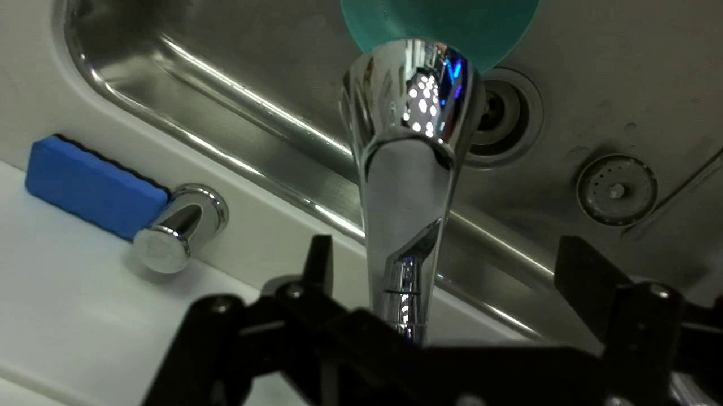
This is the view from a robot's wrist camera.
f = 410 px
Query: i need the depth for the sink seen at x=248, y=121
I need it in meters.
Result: 0.430 meters.
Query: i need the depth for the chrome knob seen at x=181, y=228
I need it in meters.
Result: 0.328 meters.
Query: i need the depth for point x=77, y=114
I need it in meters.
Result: 0.338 meters.
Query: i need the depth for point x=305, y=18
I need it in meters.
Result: 0.431 meters.
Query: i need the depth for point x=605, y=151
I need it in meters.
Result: 0.468 meters.
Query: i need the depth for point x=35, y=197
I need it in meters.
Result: 0.352 meters.
